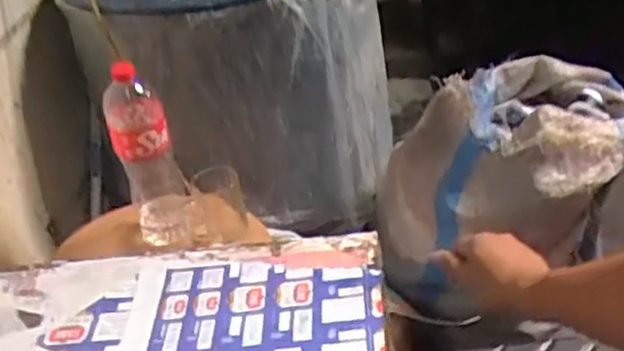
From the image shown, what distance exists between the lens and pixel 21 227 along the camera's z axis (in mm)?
1262

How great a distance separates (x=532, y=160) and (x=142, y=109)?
0.631 metres

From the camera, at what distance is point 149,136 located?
1121mm

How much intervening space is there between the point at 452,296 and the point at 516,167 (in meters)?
0.268

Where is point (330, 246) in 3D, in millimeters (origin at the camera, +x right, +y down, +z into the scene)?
(20, 77, 804)

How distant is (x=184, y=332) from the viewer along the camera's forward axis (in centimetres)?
73.4

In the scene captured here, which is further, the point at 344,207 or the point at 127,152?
the point at 344,207

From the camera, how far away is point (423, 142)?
1.281 meters

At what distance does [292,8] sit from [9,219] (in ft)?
1.927

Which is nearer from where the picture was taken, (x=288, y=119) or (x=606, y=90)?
(x=288, y=119)

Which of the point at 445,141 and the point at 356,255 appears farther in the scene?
the point at 445,141

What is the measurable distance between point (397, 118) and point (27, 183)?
4.943ft

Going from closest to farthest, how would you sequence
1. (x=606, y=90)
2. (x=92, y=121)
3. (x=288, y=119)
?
(x=288, y=119), (x=606, y=90), (x=92, y=121)

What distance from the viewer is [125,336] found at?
2.414ft

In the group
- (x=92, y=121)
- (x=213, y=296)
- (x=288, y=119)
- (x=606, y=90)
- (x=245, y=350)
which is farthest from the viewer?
(x=92, y=121)

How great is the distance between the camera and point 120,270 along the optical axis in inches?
32.26

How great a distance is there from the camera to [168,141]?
118.2cm

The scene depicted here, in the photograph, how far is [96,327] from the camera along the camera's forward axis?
75.0 centimetres

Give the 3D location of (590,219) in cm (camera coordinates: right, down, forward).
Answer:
(49.2, 7.8, 128.7)

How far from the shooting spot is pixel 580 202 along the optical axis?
122.9 cm

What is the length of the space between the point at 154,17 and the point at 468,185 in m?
0.577

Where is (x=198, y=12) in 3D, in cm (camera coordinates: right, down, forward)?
(-18.7, -26.8, 123.1)

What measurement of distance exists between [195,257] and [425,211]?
64.7cm
